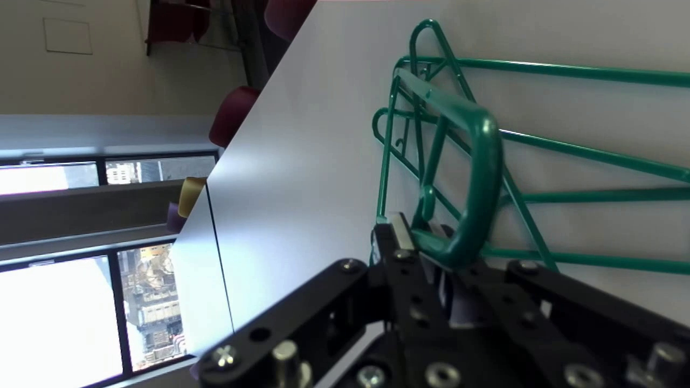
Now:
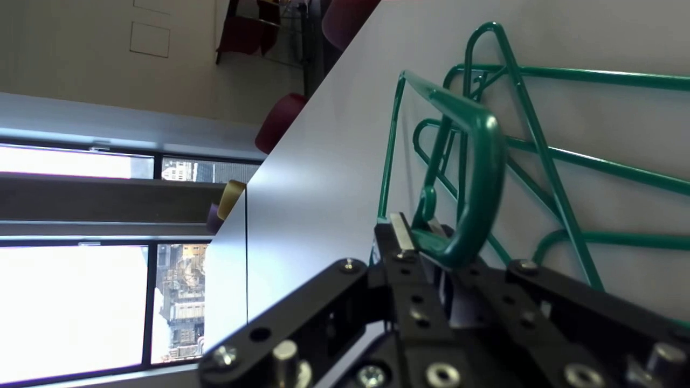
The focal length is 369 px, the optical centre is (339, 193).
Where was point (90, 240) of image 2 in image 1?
[41, 259]
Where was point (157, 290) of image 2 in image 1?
[124, 297]
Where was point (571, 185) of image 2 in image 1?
[510, 158]
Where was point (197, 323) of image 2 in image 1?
[168, 323]
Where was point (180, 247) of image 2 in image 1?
[137, 250]
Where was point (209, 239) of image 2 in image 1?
[172, 238]
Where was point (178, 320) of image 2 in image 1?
[149, 323]
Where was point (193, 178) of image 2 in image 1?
[138, 176]
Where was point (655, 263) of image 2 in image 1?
[577, 214]
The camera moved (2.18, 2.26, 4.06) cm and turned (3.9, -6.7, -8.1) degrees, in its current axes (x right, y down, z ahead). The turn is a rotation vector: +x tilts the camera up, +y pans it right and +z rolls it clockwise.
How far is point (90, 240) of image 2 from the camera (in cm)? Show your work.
Same point in image 1: (41, 259)
Lens distortion: small
Without the rotation = (41, 259) rotated by (-3.9, 6.7, 8.1) degrees = (96, 242)
Disparity in x = 96 − 90 = 6 px, too small to triangulate
Depth ≈ 279.2 cm
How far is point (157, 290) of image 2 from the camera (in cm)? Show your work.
Same point in image 1: (124, 297)
Lens distortion: small
Without the rotation = (124, 297) rotated by (-3.9, 6.7, 8.1) degrees = (162, 290)
Disparity in x = 162 − 157 = 5 px, too small to triangulate
Depth ≈ 299.0 cm
